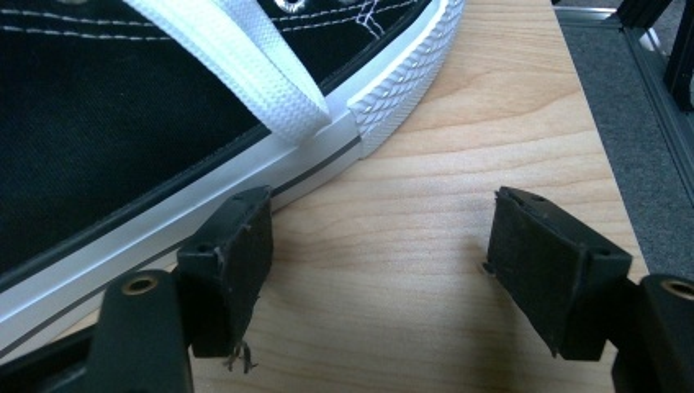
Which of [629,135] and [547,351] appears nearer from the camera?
[547,351]

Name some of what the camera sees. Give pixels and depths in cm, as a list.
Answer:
- black-and-white sneaker [123, 123]: 7.7 cm

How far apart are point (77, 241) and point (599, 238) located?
10.6cm

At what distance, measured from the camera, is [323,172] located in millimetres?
111

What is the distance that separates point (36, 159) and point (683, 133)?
3.858ft

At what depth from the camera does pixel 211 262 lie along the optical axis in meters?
0.061

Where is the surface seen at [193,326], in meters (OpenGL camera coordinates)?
(-0.028, -0.024, -0.066)

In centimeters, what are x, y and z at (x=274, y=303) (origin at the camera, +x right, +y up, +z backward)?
(-2.0, -3.0, -10.0)

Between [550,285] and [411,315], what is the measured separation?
40 mm

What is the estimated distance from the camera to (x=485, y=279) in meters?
0.103

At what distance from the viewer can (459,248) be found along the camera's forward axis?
108 millimetres

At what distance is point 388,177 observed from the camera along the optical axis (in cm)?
11.9

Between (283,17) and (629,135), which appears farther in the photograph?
(629,135)

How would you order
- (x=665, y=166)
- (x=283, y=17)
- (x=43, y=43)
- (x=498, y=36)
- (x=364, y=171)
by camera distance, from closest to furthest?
(x=43, y=43), (x=283, y=17), (x=364, y=171), (x=498, y=36), (x=665, y=166)

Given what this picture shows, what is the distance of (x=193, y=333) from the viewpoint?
6.6 cm

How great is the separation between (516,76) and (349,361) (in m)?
0.123

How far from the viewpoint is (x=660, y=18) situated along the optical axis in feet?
3.438

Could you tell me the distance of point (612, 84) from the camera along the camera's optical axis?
0.927m
